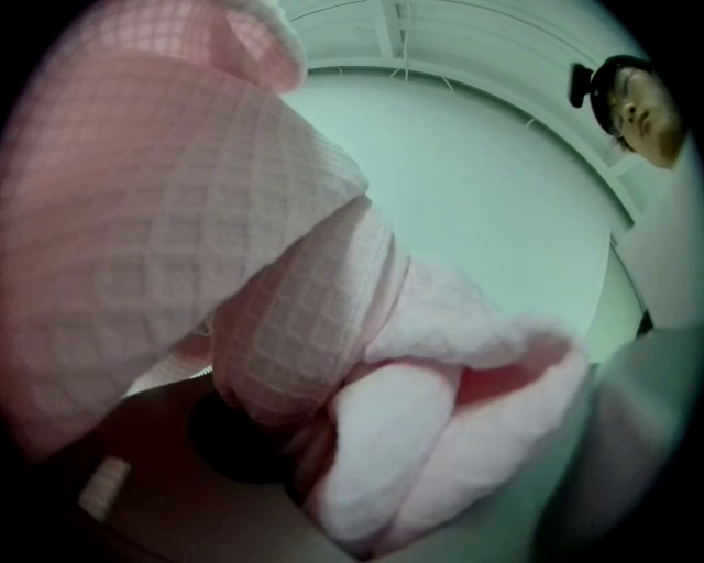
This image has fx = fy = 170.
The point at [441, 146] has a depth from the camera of 701 millimeters.
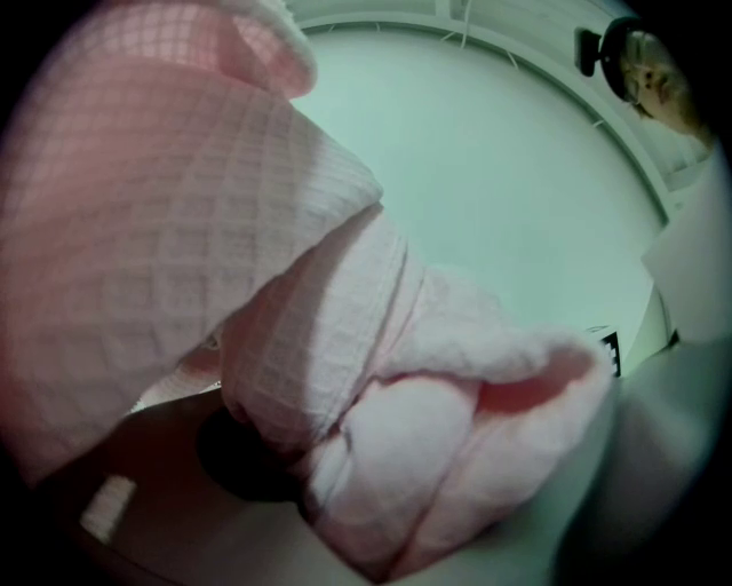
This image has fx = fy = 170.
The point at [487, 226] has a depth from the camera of 530 millimeters.
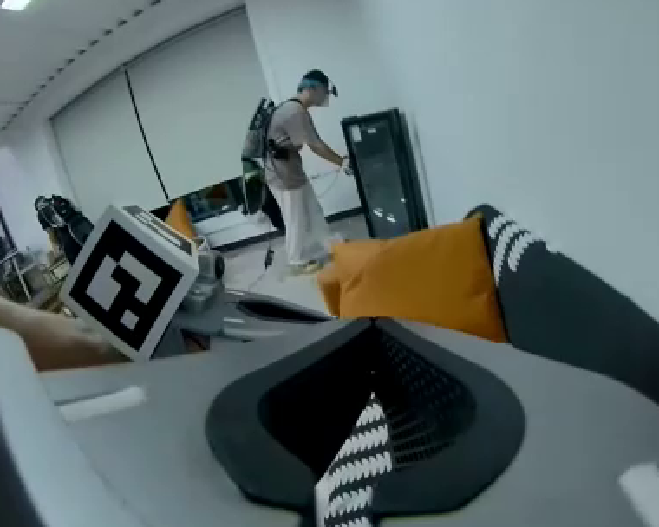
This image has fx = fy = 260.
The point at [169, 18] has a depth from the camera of 1718 millimeters.
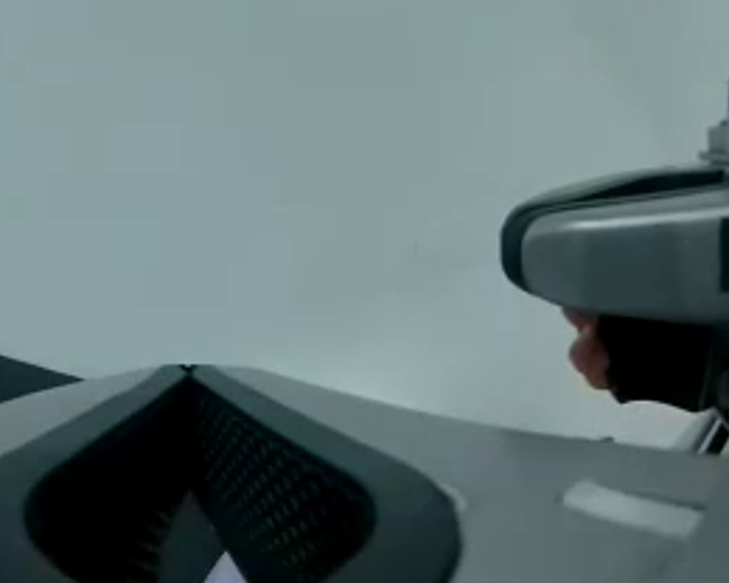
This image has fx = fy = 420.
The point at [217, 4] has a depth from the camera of 366 millimeters.
